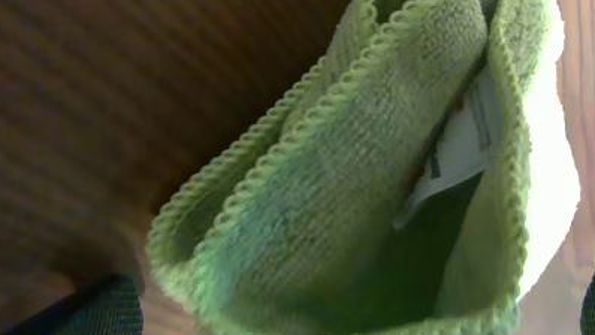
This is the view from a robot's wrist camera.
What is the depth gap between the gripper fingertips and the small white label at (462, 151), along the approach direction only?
About 1.4 centimeters
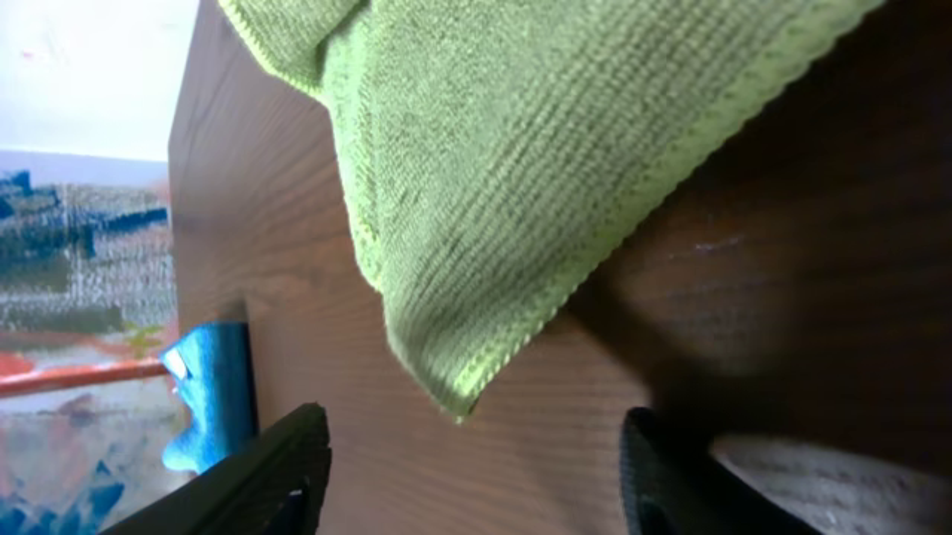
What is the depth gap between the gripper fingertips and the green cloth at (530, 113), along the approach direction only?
About 0.5 centimeters
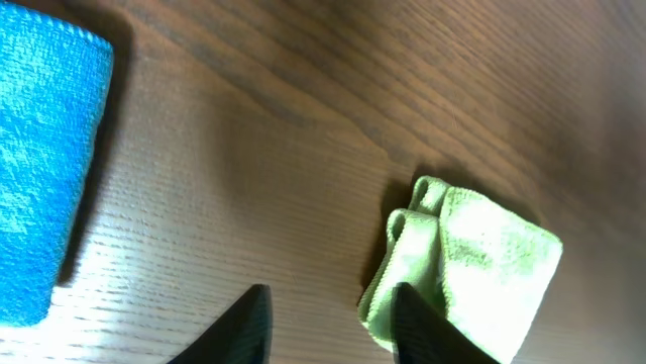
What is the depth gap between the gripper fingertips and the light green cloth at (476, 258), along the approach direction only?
About 9.3 centimeters
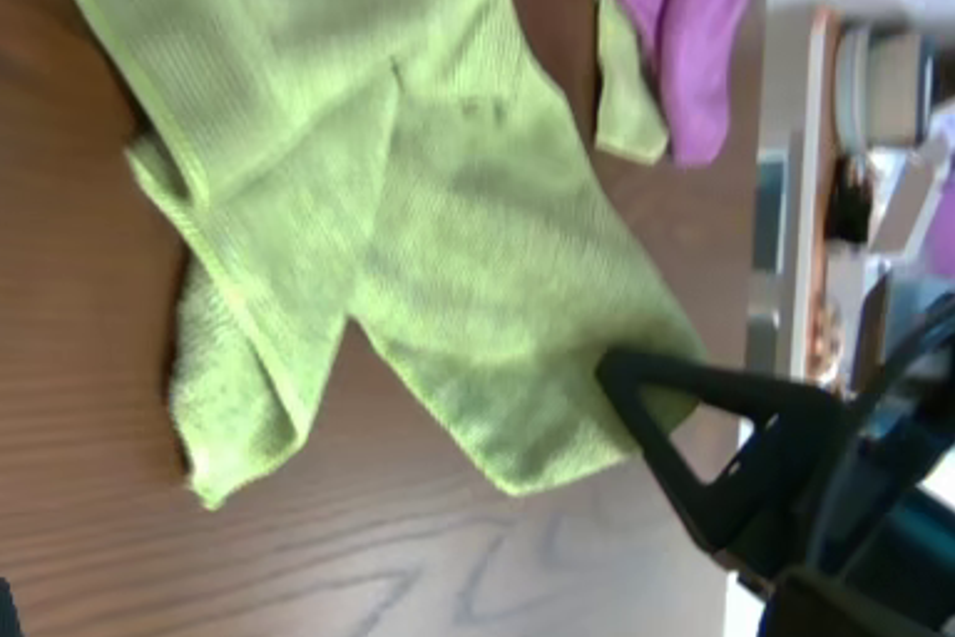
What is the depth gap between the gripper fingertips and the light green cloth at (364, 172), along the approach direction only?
About 20.0 centimeters
